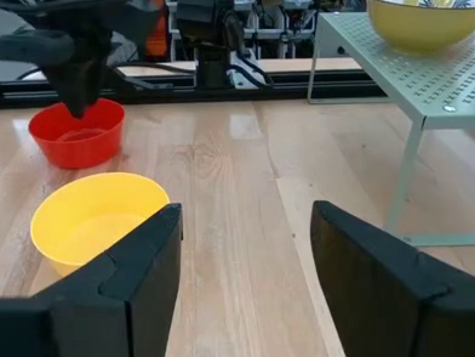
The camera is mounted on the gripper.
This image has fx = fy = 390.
**Question:** A card covers exactly one half of the image, right or left. Which half must it be if the part of the red mini bowl at (78, 142) is showing?
A) left B) right
**Answer:** B

**Question:** To remove the part of the red mini bowl at (78, 142) from the shot by discarding one half, right or left, which half goes?
A) left B) right
**Answer:** A

